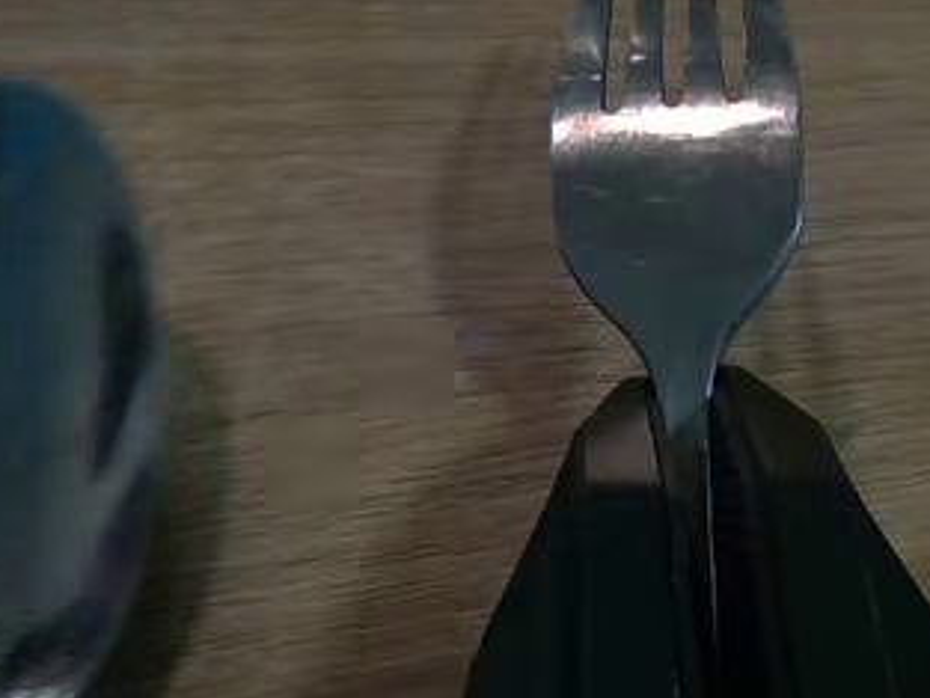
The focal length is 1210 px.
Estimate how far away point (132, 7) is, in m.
0.155
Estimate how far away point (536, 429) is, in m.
0.137
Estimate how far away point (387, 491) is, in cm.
12.9
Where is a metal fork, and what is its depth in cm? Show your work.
Pixel: (678, 191)
Edges: (557, 220), (801, 208)
Size in pixels = √((801 − 557)² + (220 − 208)²) = 244 px
True size ≈ 2.3 cm
Distance from the camera = focal length × true size ÷ size in pixels = 1210 × 2.3 ÷ 244 = 11.4 cm
